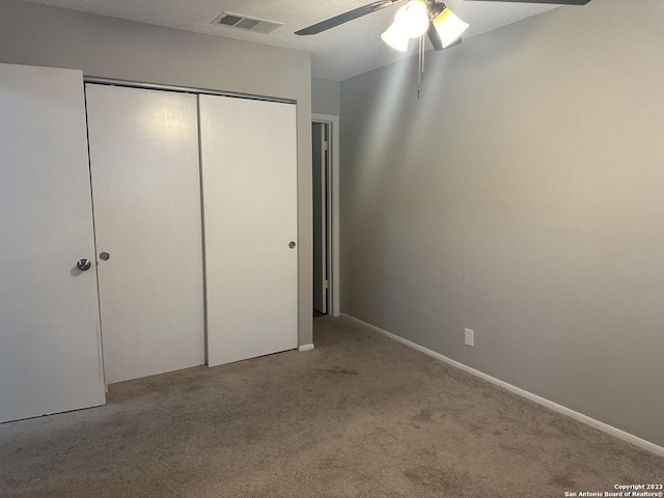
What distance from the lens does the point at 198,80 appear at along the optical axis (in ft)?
10.2

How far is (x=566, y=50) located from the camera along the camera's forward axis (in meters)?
2.57

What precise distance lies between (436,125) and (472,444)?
2.20m

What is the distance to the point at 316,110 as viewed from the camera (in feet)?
14.2

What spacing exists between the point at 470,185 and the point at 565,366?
130cm

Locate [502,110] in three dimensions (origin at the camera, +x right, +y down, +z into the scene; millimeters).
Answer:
(1089, -884, 2945)

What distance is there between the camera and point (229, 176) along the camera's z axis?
3.33m

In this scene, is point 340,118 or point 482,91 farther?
point 340,118

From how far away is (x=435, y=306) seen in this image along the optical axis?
3.58 metres

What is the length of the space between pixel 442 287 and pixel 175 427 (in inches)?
81.3

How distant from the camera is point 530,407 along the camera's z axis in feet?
9.23

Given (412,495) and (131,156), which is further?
(131,156)

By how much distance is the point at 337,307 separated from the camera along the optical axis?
473cm

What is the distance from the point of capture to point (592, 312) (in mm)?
2555

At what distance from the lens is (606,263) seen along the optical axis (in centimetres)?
247

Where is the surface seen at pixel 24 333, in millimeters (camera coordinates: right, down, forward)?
(-1743, 479, 2615)

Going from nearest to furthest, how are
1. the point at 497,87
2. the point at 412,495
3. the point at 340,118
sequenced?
the point at 412,495, the point at 497,87, the point at 340,118

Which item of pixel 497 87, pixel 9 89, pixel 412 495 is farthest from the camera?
pixel 497 87

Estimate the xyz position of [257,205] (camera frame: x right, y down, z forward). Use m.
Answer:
(-0.56, -0.32, 3.47)

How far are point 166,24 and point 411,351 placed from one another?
294 cm

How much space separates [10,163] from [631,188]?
3.26 m

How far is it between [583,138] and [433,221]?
1234 mm

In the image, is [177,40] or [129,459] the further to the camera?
[177,40]
